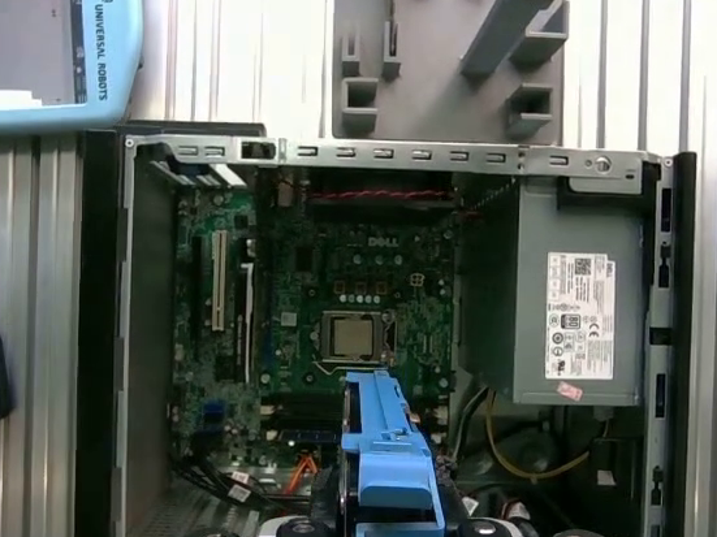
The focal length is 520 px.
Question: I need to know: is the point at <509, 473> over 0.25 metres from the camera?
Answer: yes

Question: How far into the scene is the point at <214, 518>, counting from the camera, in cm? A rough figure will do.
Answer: 38 centimetres

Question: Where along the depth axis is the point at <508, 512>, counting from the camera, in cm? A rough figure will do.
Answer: 40 centimetres

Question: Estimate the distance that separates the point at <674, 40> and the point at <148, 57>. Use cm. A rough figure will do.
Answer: 49 centimetres

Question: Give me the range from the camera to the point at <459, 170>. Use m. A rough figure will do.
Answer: 0.30 metres

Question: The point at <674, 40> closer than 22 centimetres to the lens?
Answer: no

